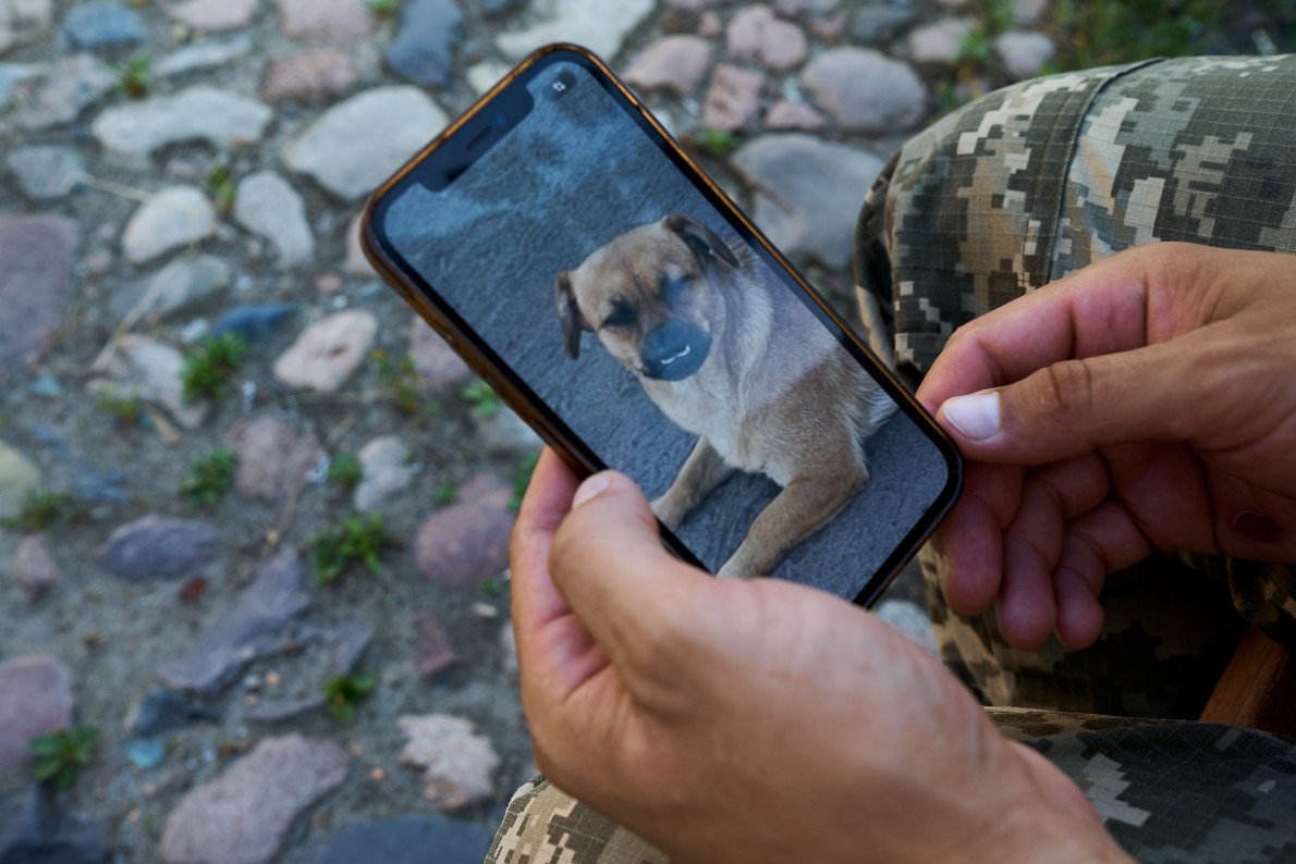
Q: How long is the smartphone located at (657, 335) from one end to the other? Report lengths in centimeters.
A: 16.1 centimeters.
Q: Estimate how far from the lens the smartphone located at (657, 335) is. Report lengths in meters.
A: 0.422 meters.
